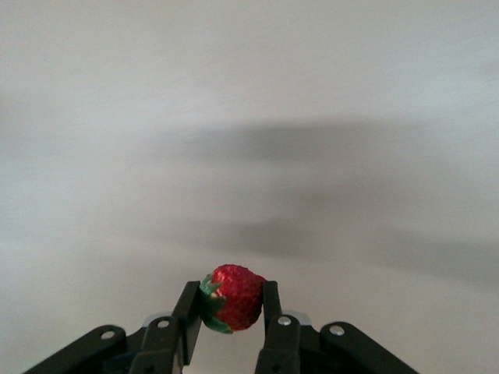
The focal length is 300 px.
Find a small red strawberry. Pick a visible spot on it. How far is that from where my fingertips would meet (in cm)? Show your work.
Where the fingertips would meet: pixel (231, 298), depth ≈ 16.4 cm
Small red strawberry: pixel (231, 296), depth ≈ 13.9 cm
Forward = object depth - fingertip depth = 13.9 - 16.4 = -2.5 cm
Right of the fingertips ≈ 0.2 cm
Down from the fingertips ≈ -1.0 cm
Straight-line distance = sqrt(forward^2 + right^2 + down^2) = sqrt((-2.5)^2 + 0.2^2 + (-1.0)^2) = 2.7 cm
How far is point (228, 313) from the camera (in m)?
0.14
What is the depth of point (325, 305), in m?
0.26
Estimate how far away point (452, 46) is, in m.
0.19
